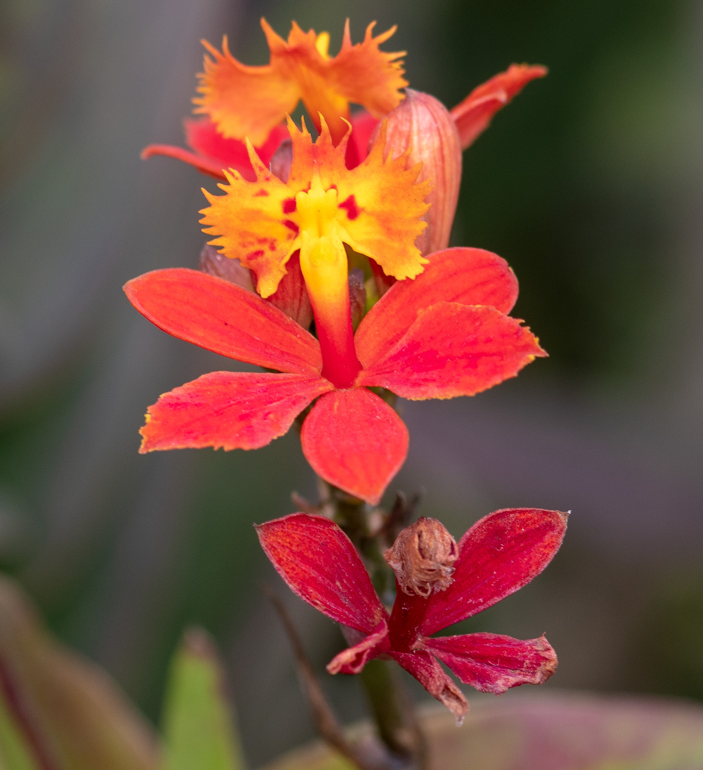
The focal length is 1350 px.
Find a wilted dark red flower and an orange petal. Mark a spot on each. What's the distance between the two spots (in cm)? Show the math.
Wilted dark red flower: at (427, 608), depth ≈ 9.7 cm
Orange petal: at (300, 81), depth ≈ 11.5 cm
Offset in the image plane ≈ 4.3 cm
Depth offset = 11.5 - 9.7 = 1.8 cm
Total distance = sqrt(offset in the image plane^2 + depth offset^2) = sqrt(4.3^2 + 1.8^2) = 4.7 cm
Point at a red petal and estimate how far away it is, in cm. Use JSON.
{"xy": [224, 319], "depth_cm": 10.4}
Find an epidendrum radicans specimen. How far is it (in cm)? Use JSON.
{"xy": [351, 338], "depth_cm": 10.5}
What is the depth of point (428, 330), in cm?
10.0
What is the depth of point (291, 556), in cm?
9.3
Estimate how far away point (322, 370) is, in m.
0.105
